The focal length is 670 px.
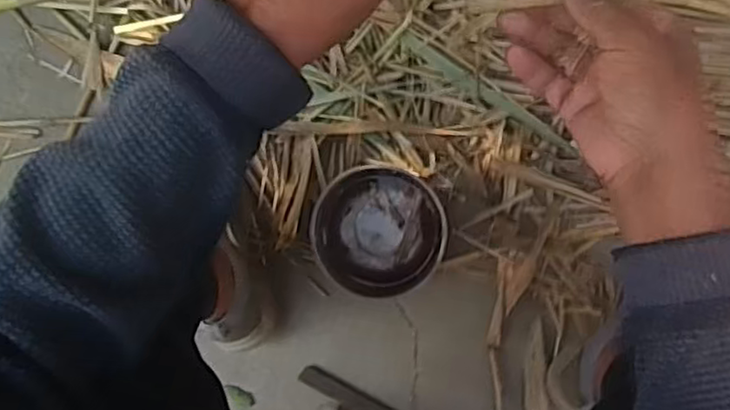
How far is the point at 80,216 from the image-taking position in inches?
12.07

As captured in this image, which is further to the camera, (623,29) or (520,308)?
(520,308)

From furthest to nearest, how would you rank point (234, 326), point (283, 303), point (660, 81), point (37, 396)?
point (283, 303)
point (234, 326)
point (660, 81)
point (37, 396)

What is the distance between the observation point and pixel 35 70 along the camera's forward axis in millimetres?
916

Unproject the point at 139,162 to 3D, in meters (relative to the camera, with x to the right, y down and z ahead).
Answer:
(-0.102, -0.019, 0.301)

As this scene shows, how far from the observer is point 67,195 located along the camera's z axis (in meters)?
0.307

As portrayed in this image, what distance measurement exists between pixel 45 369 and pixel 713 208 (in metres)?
0.320

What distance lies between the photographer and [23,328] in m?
0.295

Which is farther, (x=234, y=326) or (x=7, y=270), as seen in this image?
(x=234, y=326)

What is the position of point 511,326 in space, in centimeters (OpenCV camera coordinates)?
(18.7, 15.5, 84.9)

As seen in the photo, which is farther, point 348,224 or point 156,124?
point 348,224

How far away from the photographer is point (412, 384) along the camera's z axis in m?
0.876

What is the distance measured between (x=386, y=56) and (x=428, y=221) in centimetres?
20.9

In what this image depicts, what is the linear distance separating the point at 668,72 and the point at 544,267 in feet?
1.738

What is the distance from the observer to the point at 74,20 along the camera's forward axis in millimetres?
891

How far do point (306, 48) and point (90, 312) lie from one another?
0.157m

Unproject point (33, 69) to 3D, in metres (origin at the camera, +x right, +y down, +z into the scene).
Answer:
(-0.456, -0.186, 0.915)

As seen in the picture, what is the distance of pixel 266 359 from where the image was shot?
0.899 meters

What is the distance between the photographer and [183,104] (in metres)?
0.302

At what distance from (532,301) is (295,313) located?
0.310 metres

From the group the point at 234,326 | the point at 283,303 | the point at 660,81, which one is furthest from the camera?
the point at 283,303

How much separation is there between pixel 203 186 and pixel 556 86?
0.217m

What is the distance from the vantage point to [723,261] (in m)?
0.317
